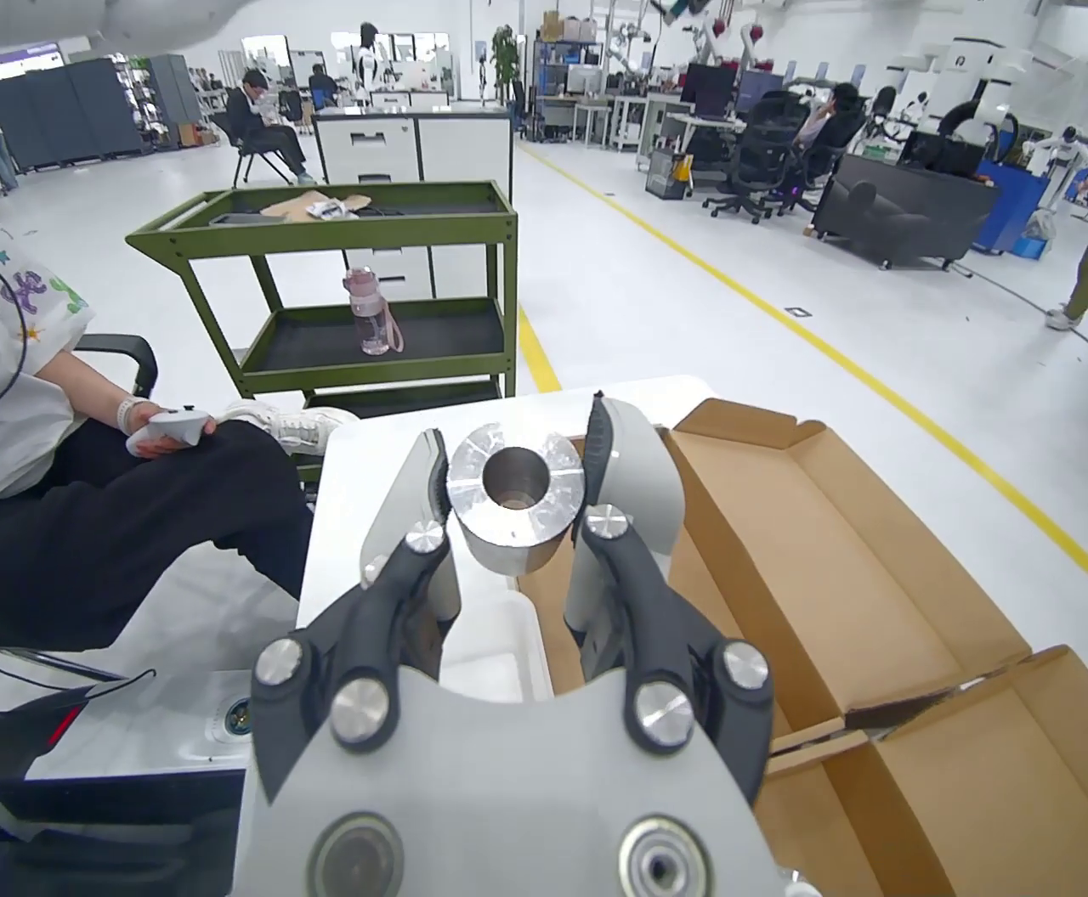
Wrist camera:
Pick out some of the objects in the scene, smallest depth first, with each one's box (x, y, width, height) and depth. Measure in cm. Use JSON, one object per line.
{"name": "white plastic tray", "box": [439, 590, 114, 112], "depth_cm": 36.6}
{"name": "black office chair", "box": [0, 334, 158, 349], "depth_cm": 72.3}
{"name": "pink water bottle", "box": [343, 268, 47, 88], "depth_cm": 99.4}
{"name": "green utility cart", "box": [127, 182, 391, 235], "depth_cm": 106.8}
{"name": "white drawer cabinet", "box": [318, 116, 102, 67], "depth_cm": 150.3}
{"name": "black office chair", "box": [703, 91, 105, 133], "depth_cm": 303.5}
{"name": "black office chair", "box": [777, 109, 89, 107], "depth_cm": 313.5}
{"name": "computer monitor", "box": [735, 70, 49, 43], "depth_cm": 332.5}
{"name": "computer monitor", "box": [681, 64, 55, 53], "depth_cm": 353.9}
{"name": "black office chair", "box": [279, 89, 27, 44], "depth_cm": 420.7}
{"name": "brown cardboard box", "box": [178, 124, 23, 23], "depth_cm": 444.1}
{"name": "brown cardboard box", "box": [540, 10, 24, 32], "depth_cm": 468.5}
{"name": "green potted plant", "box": [491, 25, 28, 80], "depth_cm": 488.6}

